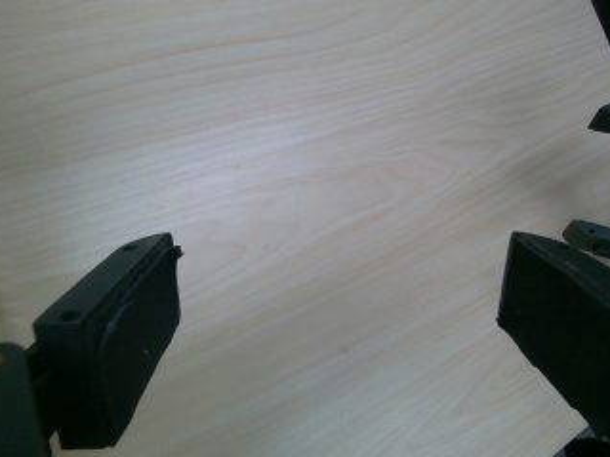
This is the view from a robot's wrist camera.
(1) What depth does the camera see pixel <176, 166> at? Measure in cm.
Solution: 25.5 cm
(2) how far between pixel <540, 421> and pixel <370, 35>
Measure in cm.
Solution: 32.6 cm
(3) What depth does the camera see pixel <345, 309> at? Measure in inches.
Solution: 11.0 in
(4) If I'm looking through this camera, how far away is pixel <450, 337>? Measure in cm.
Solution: 30.3 cm
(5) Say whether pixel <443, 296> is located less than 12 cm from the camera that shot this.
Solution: No
